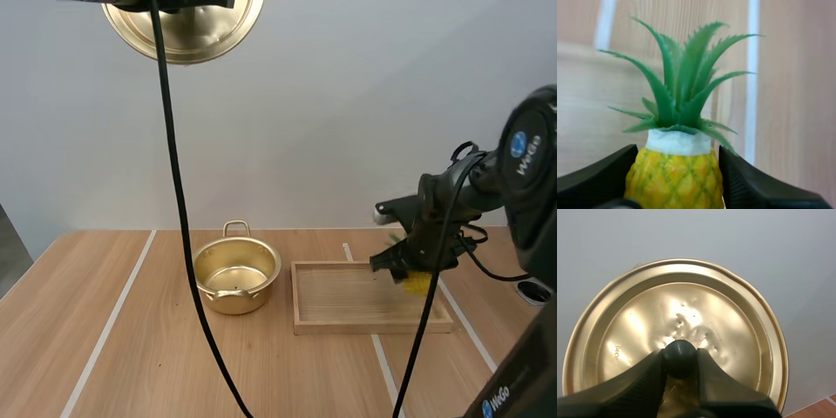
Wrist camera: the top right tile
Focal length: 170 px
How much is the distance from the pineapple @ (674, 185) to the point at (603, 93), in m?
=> 0.130 m.
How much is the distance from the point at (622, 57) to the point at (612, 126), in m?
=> 0.075 m.
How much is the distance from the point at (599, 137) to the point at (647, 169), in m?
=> 0.100 m.
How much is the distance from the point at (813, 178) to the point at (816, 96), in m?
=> 0.106 m.
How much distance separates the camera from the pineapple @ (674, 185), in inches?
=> 3.2 in.
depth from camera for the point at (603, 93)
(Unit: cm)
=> 16.7 cm.
